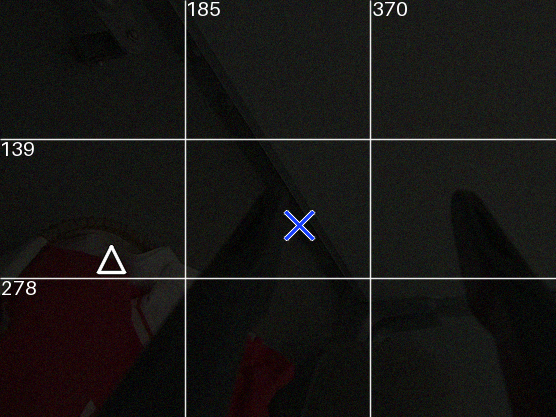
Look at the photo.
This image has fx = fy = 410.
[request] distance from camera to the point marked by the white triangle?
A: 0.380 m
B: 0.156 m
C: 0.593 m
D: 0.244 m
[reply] A: 0.380 m
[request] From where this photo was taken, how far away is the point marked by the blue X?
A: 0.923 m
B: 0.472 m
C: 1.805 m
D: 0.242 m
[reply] A: 0.923 m
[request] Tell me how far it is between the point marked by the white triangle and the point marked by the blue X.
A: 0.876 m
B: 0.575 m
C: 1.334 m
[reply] B: 0.575 m
